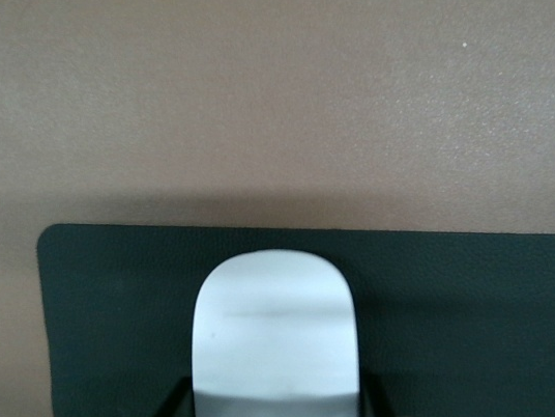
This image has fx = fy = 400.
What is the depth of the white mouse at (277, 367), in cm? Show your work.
Actual size ≈ 5.8 cm
Endpoints: (192, 367), (358, 367)
Size in the image = 358 - 192 = 166 px
Depth = focal length * actual size / size in the image = 400 * 5.8 / 166 = 14.0 cm
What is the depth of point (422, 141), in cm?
14.1
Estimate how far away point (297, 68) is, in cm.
13.9
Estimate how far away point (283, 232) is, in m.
0.150
